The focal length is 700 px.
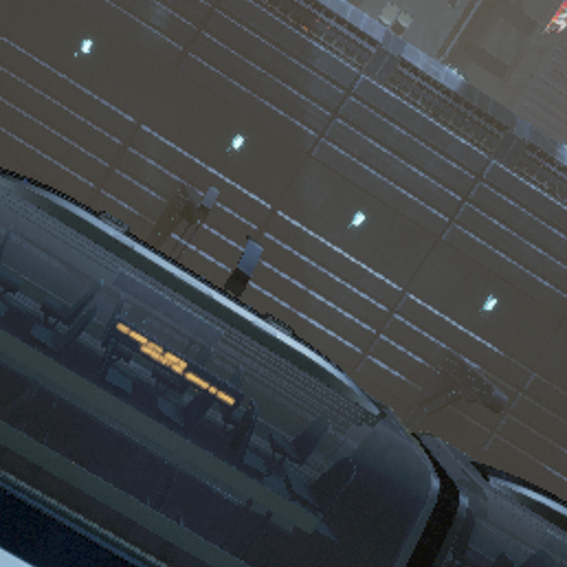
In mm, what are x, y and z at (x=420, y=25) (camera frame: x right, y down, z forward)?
(7570, -14409, 38386)

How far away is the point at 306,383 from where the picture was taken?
2896cm

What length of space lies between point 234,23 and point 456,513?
18.8 meters

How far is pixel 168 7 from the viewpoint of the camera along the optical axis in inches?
940

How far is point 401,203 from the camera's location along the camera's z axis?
27.5m

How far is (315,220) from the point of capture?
27.3m

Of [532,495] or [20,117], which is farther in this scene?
[20,117]

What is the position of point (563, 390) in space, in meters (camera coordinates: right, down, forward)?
(10.69, 3.66, 31.45)

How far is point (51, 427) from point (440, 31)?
112 feet

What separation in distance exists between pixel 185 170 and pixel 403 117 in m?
8.40

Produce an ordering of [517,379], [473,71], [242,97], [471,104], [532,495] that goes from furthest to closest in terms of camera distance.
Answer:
1. [473,71]
2. [517,379]
3. [471,104]
4. [242,97]
5. [532,495]

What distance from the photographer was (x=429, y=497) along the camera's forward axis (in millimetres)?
10511

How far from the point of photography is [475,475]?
31.4 metres

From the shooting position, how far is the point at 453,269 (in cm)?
2890

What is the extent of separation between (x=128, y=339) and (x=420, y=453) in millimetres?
4700

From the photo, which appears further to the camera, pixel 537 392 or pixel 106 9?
pixel 537 392

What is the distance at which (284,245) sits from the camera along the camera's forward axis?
89.0ft

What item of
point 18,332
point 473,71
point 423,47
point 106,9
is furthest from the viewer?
point 473,71

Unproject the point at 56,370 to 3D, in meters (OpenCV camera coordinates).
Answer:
(-2.86, 1.03, 8.87)

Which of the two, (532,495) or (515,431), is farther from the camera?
(515,431)

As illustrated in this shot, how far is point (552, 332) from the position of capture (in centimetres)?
3045

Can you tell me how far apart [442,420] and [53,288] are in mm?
16059

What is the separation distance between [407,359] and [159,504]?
18918 mm
